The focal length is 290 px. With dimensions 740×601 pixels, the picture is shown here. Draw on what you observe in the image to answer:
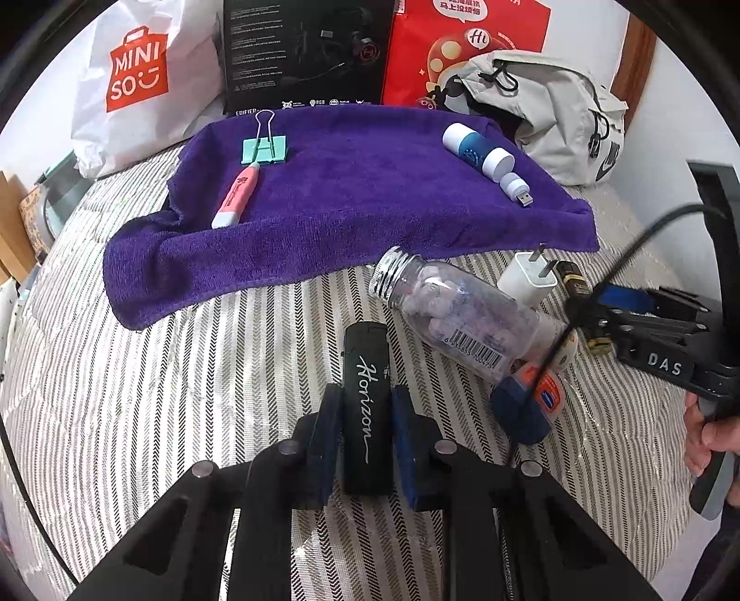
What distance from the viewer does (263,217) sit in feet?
0.596

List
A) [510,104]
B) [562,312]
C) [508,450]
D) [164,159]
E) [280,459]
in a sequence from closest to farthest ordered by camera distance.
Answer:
[280,459], [508,450], [562,312], [510,104], [164,159]

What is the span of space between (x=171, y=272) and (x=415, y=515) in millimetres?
170

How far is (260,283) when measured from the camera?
0.153 m

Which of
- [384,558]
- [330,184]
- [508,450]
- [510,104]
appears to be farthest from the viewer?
[510,104]

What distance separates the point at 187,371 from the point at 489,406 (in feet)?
0.514

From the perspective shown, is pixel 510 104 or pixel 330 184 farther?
pixel 510 104

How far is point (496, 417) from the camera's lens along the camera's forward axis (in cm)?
12.6

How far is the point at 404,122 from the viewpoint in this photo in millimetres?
268

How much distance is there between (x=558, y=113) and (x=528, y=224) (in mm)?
227

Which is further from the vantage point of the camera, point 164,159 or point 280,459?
point 164,159

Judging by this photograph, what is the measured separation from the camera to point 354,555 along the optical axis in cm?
9.0

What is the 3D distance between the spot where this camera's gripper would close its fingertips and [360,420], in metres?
0.020

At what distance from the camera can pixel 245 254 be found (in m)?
0.138

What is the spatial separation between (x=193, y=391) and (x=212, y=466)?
0.238ft

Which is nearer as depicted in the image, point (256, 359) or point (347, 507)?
point (347, 507)

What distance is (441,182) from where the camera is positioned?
0.741ft

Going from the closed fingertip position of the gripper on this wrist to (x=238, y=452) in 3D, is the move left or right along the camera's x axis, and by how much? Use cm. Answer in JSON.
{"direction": "left", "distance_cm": 5.7}

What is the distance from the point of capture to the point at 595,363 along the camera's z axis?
5.85 inches

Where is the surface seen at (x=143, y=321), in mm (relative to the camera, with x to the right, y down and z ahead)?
(-132, 1, 131)

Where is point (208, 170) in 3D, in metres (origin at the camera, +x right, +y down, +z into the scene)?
(-0.138, -0.132, 0.196)

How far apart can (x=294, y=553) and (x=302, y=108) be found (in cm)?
35.8

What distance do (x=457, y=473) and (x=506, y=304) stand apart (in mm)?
84

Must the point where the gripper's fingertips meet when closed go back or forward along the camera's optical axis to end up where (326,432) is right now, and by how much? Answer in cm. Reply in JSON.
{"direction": "back", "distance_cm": 4.4}

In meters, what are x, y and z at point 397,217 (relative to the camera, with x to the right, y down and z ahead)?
(0.017, -0.056, 0.144)

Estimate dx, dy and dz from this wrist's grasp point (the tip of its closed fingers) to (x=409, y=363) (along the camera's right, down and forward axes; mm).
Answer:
(22, -13, 9)

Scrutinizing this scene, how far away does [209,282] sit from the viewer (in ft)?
0.470
